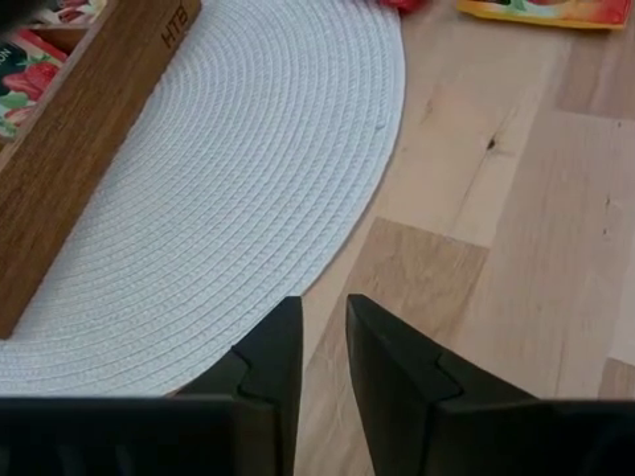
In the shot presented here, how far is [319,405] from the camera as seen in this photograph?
0.159 meters

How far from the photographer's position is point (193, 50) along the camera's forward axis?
0.270m

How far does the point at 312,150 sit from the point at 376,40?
78 mm

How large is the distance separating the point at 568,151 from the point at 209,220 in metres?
0.162

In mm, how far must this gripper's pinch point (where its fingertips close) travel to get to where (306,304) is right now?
70

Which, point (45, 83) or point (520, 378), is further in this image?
point (45, 83)

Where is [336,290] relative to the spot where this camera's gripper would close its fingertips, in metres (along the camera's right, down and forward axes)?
(0.005, 0.002, 0.069)

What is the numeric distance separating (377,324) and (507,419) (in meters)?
0.046

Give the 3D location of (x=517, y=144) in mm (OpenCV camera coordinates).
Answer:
(87, -41, 194)

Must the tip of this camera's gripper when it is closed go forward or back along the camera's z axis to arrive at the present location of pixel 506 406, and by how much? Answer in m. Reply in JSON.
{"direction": "back", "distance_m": 0.067}

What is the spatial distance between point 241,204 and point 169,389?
0.090 meters

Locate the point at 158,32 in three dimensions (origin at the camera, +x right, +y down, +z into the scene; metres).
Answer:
(-0.097, -0.125, 0.253)

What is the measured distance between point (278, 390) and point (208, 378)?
0.039ft

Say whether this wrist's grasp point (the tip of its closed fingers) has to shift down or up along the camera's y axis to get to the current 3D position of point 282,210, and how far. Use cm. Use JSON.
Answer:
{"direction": "up", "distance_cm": 3.3}

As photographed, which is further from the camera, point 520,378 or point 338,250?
point 338,250

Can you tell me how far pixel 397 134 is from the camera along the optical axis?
0.209 metres

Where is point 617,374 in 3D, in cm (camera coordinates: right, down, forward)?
(9.9, 4.5, 14.7)

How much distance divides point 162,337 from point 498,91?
0.192 meters

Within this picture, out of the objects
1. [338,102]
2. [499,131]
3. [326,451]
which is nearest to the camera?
[326,451]

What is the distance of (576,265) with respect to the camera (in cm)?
16.6

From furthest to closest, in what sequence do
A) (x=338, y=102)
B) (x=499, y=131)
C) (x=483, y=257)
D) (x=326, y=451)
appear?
(x=338, y=102), (x=499, y=131), (x=483, y=257), (x=326, y=451)

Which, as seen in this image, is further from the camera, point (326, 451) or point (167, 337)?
point (167, 337)

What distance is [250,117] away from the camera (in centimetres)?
23.4

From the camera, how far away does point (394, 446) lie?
73mm

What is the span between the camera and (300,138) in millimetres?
219

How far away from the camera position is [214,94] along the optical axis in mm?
247

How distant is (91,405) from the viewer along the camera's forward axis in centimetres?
3.4
